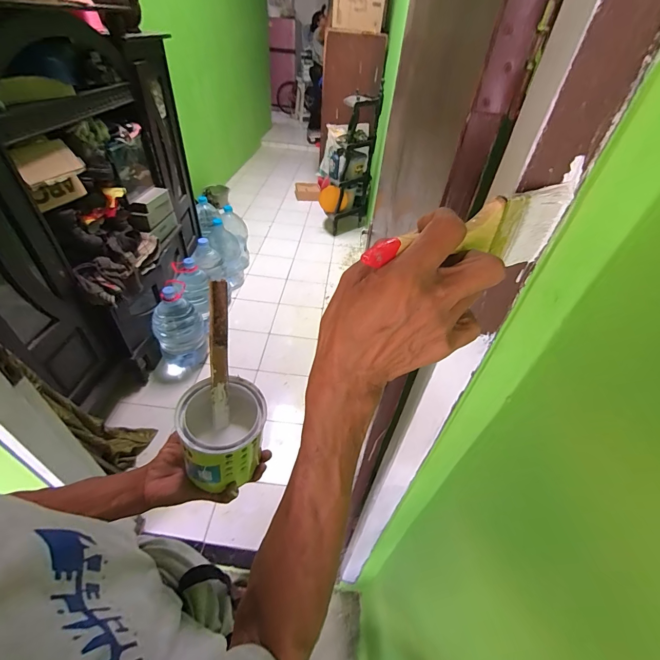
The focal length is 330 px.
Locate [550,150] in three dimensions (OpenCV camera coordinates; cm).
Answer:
(16.2, -13.2, 24.5)

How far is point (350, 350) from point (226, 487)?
0.322 meters

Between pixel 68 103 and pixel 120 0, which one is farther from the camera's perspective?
pixel 120 0

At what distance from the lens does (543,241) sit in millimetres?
282

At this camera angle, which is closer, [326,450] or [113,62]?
[326,450]

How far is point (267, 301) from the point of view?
2454mm

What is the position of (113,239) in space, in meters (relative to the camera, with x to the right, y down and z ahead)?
(-0.994, -0.415, 1.534)

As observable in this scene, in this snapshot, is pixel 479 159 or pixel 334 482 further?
pixel 479 159

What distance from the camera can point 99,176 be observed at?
1.511m

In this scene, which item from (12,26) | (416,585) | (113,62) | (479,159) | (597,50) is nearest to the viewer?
(597,50)

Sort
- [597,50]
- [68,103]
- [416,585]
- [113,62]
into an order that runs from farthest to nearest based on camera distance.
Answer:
[113,62] → [68,103] → [416,585] → [597,50]

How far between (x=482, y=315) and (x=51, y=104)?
1.673 meters

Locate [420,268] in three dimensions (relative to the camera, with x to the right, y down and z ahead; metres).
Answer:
(0.055, -0.037, 0.203)

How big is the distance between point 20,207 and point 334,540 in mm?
1500

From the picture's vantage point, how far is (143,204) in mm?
1703

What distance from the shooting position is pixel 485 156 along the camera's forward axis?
34.5 cm

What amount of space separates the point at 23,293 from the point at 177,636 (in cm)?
133.4

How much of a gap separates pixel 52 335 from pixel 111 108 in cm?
106.8

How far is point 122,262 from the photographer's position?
4.865 ft

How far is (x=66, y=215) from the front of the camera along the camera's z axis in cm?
132.3

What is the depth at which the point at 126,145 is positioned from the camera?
65.48 inches

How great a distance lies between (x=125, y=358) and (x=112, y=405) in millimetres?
243

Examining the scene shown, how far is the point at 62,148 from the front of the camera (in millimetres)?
1270
